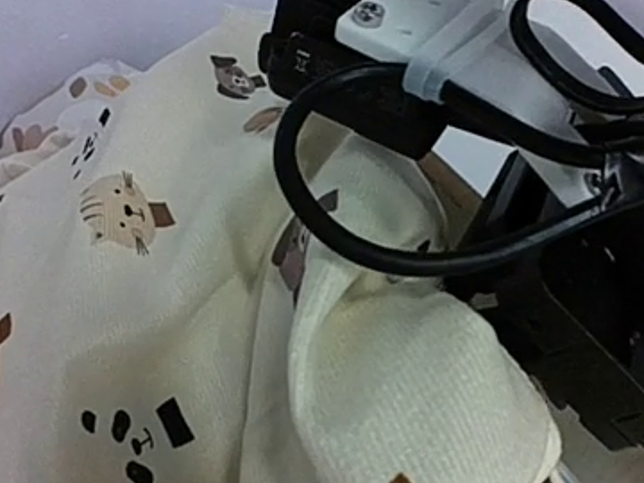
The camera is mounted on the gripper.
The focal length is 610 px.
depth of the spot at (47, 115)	49.2 centimetres
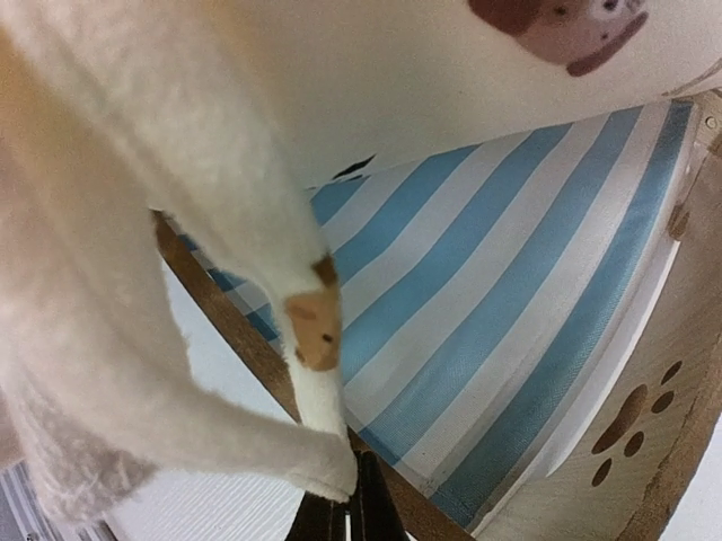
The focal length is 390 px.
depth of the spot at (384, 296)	19.7 centimetres
